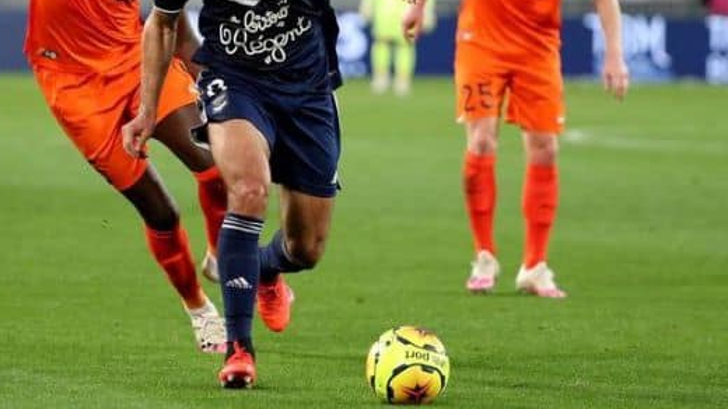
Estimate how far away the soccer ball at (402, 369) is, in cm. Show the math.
Edges: (365, 365), (450, 365)
Real span ≈ 28.7 cm
Span in the image = 450 - 365 = 85 px
Focal length ≈ 4170 px
Depth = focal length * real span / span in the image = 4170 * 28.7 / 85 = 1408.0 cm
